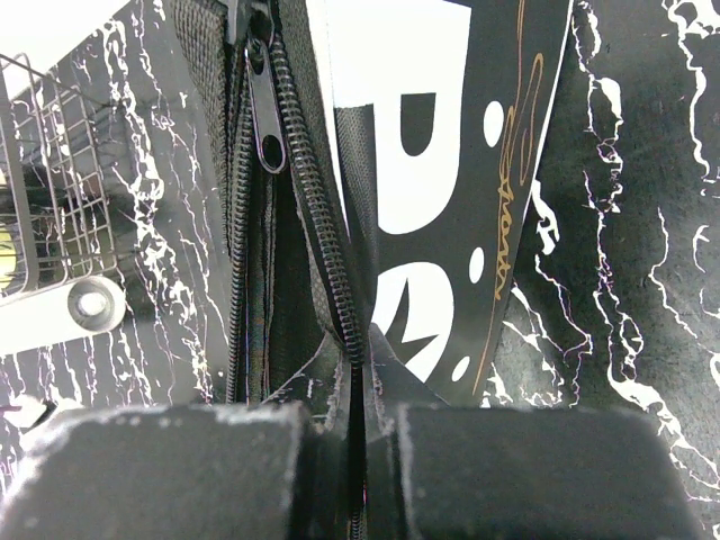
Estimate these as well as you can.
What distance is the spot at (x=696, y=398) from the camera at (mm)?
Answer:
It's roughly 265 millimetres from the lens.
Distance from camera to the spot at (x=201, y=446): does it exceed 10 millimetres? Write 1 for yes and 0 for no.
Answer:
1
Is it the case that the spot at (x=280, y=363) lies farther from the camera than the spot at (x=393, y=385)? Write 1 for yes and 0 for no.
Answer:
1
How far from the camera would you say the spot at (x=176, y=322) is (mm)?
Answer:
It's roughly 476 millimetres from the lens.
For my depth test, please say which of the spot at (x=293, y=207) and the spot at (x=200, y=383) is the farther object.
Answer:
The spot at (x=200, y=383) is deeper.
